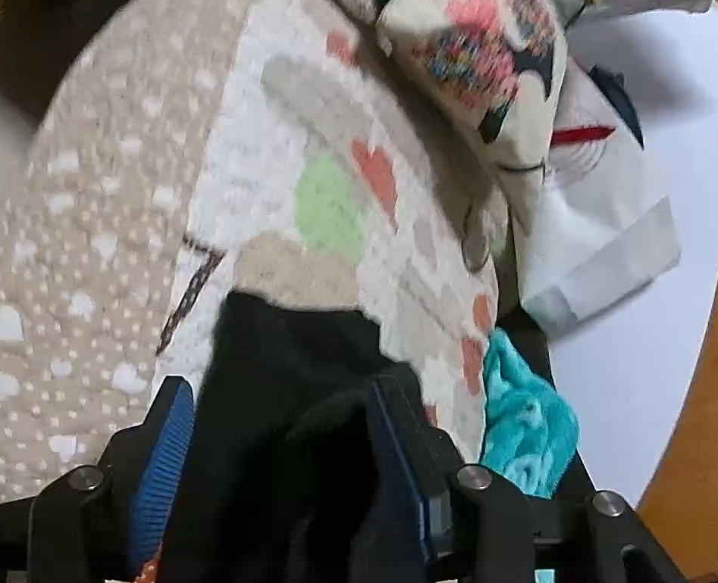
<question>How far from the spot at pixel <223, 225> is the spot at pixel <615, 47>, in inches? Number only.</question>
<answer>63.9</answer>
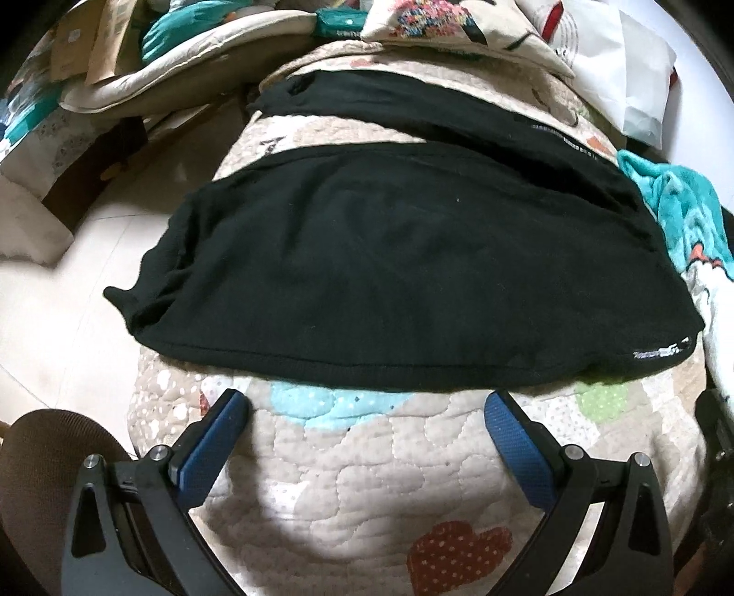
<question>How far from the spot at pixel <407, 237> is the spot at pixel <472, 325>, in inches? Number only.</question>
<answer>2.3</answer>
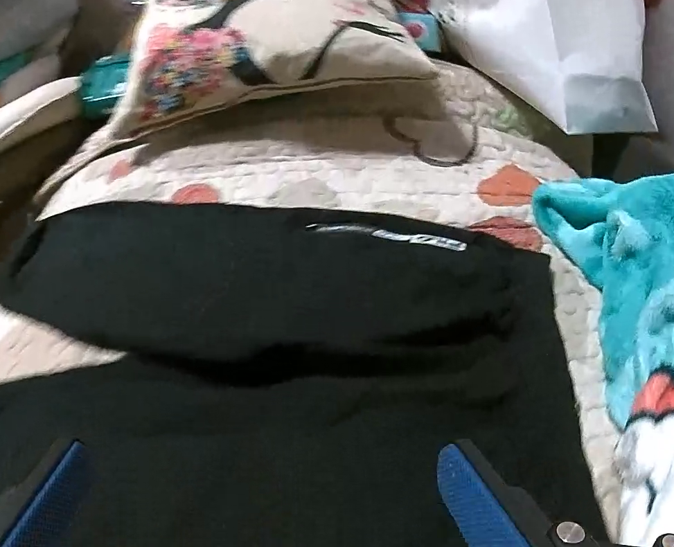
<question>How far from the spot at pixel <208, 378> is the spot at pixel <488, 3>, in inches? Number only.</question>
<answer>21.8</answer>
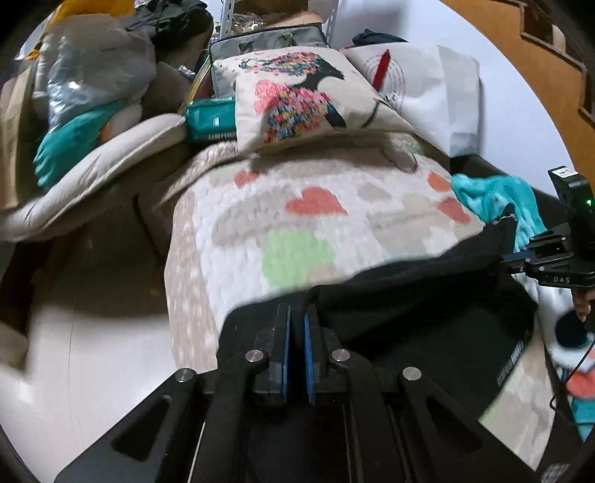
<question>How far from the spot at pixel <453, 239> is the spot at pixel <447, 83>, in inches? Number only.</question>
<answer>17.3</answer>
